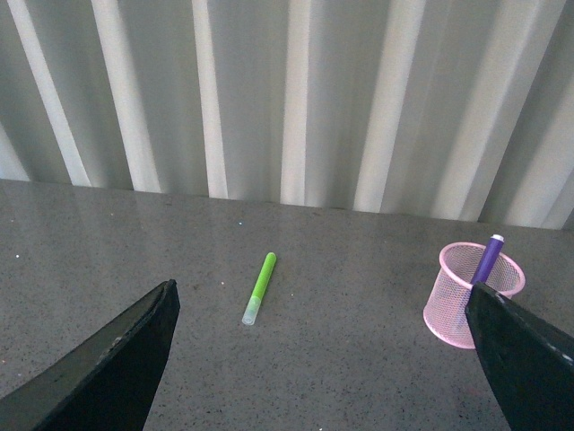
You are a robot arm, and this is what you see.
Measured from the camera, the spot at (205, 178) is 72.1 cm away.
The camera sees the spot at (448, 162) at a depth of 65.3 cm.
In the comparison between the spot at (50, 382) and the spot at (384, 183), the closer to the camera is the spot at (50, 382).
Taking depth into account, the spot at (441, 217) and the spot at (199, 66) are 52.1 cm apart.
Relative to the camera, the spot at (438, 356) sits at a depth of 41.3 cm.
